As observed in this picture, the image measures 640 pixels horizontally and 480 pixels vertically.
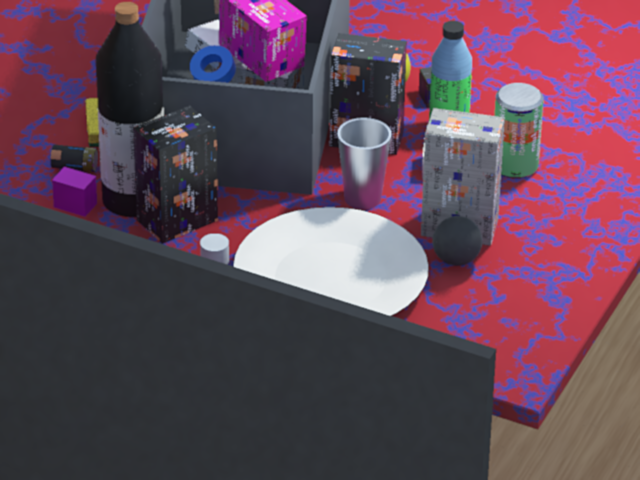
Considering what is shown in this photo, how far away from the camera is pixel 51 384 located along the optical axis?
346.6cm

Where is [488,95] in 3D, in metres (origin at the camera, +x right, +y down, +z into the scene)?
(0.246, -0.211, 3.965)

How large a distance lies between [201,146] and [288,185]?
0.614 ft

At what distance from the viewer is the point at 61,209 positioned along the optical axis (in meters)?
3.734

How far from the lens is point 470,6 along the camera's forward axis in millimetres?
4154

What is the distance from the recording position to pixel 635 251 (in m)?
3.673

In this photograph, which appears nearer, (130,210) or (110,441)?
(110,441)

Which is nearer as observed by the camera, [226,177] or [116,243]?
[116,243]

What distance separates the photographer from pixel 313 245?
3.670 metres

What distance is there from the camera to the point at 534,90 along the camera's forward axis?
3.760m

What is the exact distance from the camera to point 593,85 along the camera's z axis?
3988 mm

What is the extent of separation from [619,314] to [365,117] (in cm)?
130.7

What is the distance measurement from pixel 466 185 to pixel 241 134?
32.5 centimetres

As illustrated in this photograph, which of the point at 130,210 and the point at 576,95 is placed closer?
the point at 130,210

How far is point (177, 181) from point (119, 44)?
20.1cm

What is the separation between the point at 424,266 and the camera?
11.837 ft

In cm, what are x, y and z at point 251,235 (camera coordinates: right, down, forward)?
(-9.2, -0.6, 365.7)
